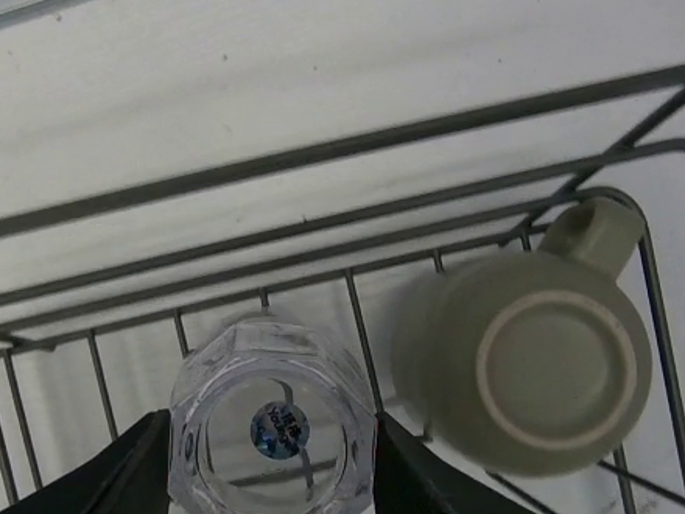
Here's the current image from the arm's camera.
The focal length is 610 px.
Is the inverted grey-olive cup at pixel column 542, row 359 small enough across to fit a 0.13 meters opening?
Yes
What's the z-distance of the inverted grey-olive cup at pixel column 542, row 359 from the camera (metres)?
0.153 meters
Estimate the distance that separates the inverted grey-olive cup at pixel column 542, row 359 and the dish rack at pixel column 232, row 179. (Unit: metres)
0.090 meters
Tell me how far into the scene the dish rack at pixel column 232, row 179 sits, measured from the camera. (Unit: metres)
0.122 meters
